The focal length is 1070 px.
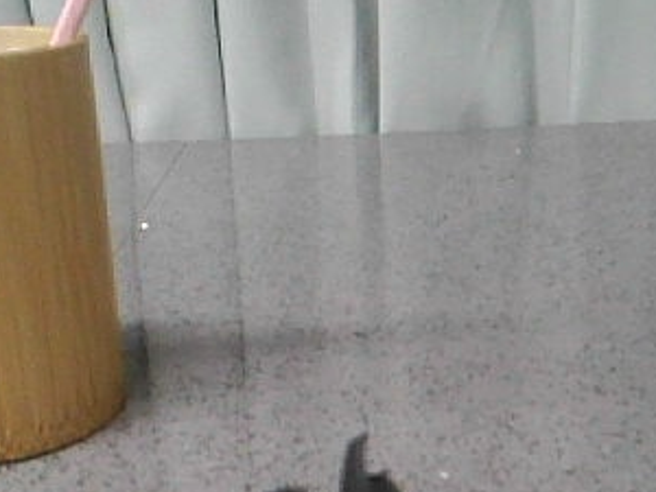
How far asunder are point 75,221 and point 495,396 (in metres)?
0.156

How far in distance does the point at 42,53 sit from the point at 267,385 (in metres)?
0.145

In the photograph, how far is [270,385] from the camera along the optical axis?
1.297 feet

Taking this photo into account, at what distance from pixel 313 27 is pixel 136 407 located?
43.6cm

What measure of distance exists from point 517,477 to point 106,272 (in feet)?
0.499

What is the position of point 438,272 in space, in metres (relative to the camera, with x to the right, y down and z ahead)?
(0.051, 0.012, 0.500)

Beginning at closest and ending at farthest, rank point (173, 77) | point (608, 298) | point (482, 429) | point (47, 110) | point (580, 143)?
point (47, 110), point (482, 429), point (608, 298), point (580, 143), point (173, 77)

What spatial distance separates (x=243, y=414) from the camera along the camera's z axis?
374mm

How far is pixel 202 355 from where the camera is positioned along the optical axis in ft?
1.390

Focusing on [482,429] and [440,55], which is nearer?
[482,429]

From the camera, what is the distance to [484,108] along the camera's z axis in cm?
77.0

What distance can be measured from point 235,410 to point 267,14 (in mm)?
430

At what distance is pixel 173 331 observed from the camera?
17.69 inches

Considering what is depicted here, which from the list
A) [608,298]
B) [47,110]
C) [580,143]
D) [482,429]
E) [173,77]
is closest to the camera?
[47,110]

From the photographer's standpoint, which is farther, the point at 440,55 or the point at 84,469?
the point at 440,55

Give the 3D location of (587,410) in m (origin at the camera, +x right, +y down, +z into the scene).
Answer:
(0.088, 0.056, 0.365)

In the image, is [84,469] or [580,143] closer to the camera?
[84,469]

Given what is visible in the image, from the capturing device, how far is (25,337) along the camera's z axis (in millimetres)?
339

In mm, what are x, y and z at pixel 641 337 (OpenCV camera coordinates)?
(122, 36, 420)

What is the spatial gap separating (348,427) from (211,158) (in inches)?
15.67

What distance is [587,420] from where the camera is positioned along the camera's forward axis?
0.359m

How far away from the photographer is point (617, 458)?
33.5 centimetres

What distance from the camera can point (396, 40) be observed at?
748 millimetres
